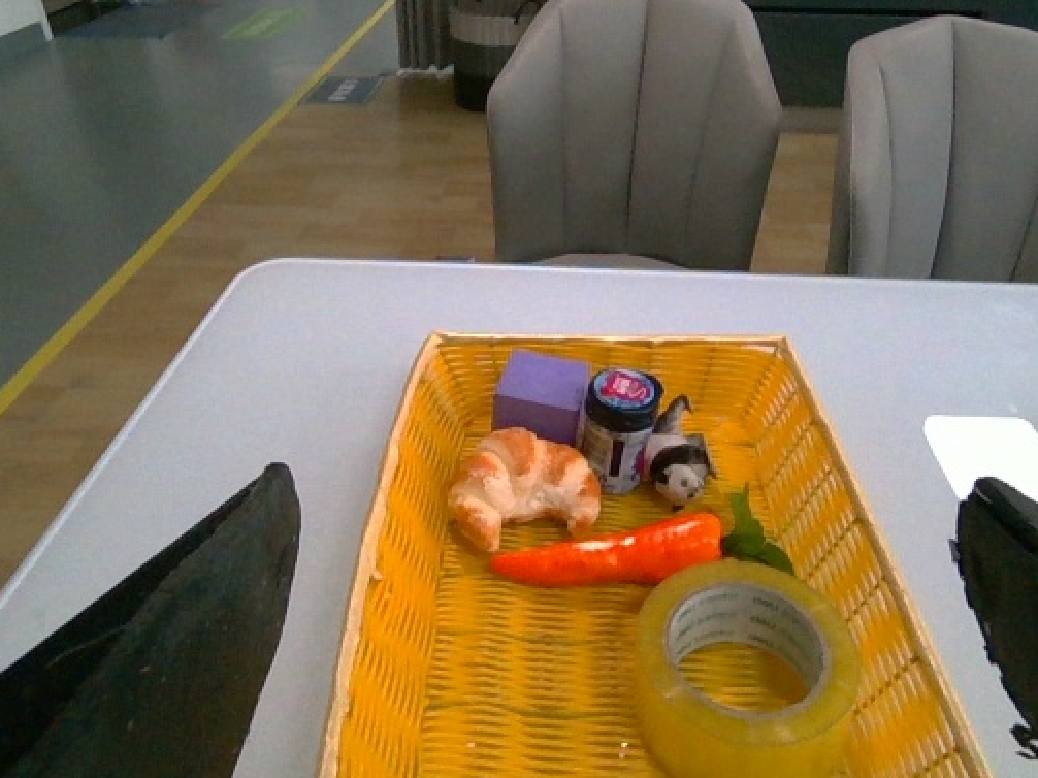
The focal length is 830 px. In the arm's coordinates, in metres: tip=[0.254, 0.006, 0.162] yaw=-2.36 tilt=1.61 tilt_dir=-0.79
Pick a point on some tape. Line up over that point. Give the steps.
Tape: at (741, 758)
Spot straight below the gripper: below the image
Offset right in the image ≈ 0.091 m
Offset up in the image ≈ 0.162 m
Image right, in the arm's axes = (cos(yaw), sin(yaw)) = (cos(-2.36), sin(-2.36)) = (-0.710, -0.704)
Image up, in the arm's axes = (-sin(yaw), cos(yaw)) = (0.704, -0.710)
Move = offset right × image right + offset up × image up = 0.091 × (-0.710, -0.704) + 0.162 × (0.704, -0.710) = (0.049, -0.179) m
Target = tip + move = (0.254, 0.006) + (0.049, -0.179) = (0.303, -0.173) m
Length of the move = √(0.049² + (-0.179)²) = 0.186 m
Lined up before moving (within 0.02 m)? 0.186 ≥ 0.02, so no
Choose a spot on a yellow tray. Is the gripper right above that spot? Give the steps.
Yellow tray: at (485, 696)
Spot straight below the gripper: below the image
Offset right in the image ≈ -0.030 m
Offset up in the image ≈ 0.216 m
Image right, in the arm's axes = (cos(yaw), sin(yaw)) = (cos(-2.36), sin(-2.36)) = (-0.710, -0.704)
Image up, in the arm's axes = (-sin(yaw), cos(yaw)) = (0.704, -0.710)
Move = offset right × image right + offset up × image up = -0.030 × (-0.710, -0.704) + 0.216 × (0.704, -0.710) = (0.173, -0.132) m
Target = tip + move = (0.254, 0.006) + (0.173, -0.132) = (0.427, -0.126) m
Length of the move = √(0.173² + (-0.132)²) = 0.218 m
Lined up (within 0.02 m)? 0.218 ≥ 0.02, so no
